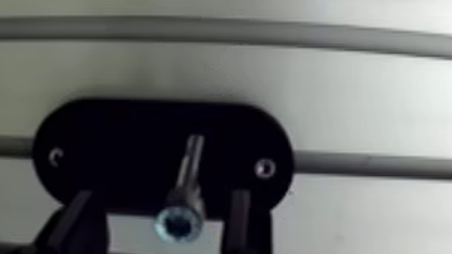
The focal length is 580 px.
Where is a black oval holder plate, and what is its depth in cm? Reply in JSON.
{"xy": [111, 141], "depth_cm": 21.3}
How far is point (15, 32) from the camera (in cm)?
21.6
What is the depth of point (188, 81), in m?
0.22
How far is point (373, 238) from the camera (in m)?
0.24
